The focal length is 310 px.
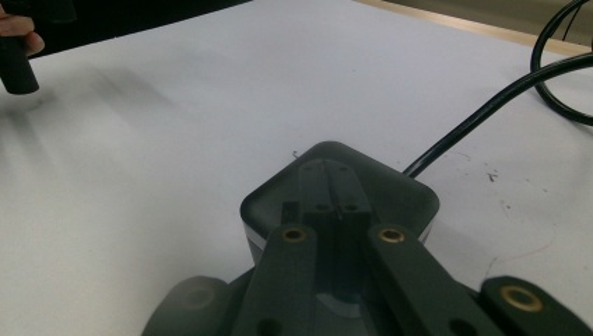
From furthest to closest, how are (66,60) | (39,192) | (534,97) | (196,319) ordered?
1. (66,60)
2. (534,97)
3. (39,192)
4. (196,319)

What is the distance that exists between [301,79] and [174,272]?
215 mm

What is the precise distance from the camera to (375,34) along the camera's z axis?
0.374 metres

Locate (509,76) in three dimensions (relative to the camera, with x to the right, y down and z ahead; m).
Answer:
(0.202, -0.086, 0.285)

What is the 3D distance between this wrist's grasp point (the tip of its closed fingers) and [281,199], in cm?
1.7

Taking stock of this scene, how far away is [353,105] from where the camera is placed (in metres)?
0.265

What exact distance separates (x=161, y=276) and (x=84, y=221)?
7.2 centimetres

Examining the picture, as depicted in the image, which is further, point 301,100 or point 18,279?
point 301,100

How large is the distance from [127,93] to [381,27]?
0.310 metres

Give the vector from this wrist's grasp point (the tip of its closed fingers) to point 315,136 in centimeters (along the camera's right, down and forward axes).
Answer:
(0.6, -3.1, 12.4)

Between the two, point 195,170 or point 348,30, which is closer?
point 195,170

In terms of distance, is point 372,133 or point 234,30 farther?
point 234,30

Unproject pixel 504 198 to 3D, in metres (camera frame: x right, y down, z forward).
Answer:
(0.126, 0.018, 0.183)

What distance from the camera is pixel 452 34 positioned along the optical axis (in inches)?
14.25

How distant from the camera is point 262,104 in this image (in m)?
0.274

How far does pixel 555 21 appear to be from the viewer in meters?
0.251

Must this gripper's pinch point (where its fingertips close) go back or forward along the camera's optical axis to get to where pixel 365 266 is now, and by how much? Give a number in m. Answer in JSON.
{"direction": "back", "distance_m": 0.039}

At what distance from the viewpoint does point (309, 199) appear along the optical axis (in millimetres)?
83

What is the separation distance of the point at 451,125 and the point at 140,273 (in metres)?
0.235

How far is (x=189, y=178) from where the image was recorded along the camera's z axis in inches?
8.30

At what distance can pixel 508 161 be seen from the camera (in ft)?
0.670

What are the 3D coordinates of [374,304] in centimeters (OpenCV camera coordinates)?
(1.7, 3.0, 6.6)

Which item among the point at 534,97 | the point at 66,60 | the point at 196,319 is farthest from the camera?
the point at 66,60

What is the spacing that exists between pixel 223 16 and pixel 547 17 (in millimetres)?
1270

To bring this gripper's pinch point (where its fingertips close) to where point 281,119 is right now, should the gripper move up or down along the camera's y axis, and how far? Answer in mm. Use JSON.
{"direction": "up", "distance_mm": 47}

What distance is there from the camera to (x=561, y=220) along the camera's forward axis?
169mm

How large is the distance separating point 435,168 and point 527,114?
0.108 meters
